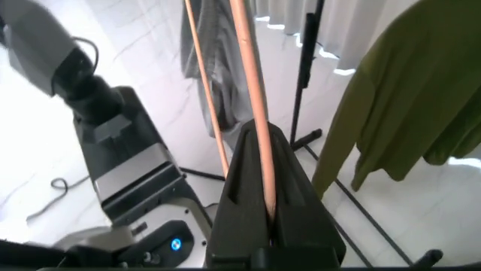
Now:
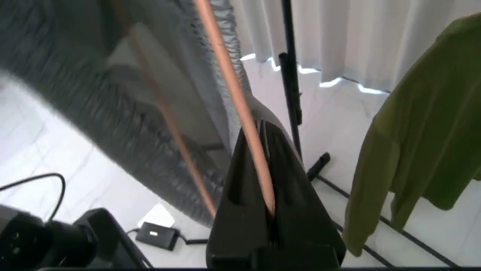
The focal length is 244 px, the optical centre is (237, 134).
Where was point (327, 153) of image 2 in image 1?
[320, 130]
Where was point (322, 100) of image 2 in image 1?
[332, 84]
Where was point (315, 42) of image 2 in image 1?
[343, 28]
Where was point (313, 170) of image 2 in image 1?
[302, 140]
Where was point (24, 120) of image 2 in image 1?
hidden
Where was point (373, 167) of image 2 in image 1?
[351, 106]
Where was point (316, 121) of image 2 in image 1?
[320, 101]
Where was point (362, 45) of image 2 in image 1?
hidden
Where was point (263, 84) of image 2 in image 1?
[282, 55]
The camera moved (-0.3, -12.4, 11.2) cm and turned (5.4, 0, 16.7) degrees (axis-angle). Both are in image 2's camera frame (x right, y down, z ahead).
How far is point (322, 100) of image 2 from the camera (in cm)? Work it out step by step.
In image 1: (332, 84)
Lens distortion: small
With the camera's turn undone = (332, 84) rotated by (-5.4, 0, -16.7) degrees = (315, 83)
Shift in y = 83 − 100 = -17 px
Pixels from centre = 83 − 134 = -51 px
Depth = (focal length × move down − pixels from centre × move ahead) ÷ shift = (244 × (-12.4) − (-51) × 11.2) ÷ (-17) = (-3025.6 − (-571.2)) ÷ (-17) = -2454.4 ÷ (-17) = 144.4 cm
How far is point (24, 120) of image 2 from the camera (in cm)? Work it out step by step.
In image 1: hidden, so can't triangulate
Estimated depth ≈ 223.6 cm
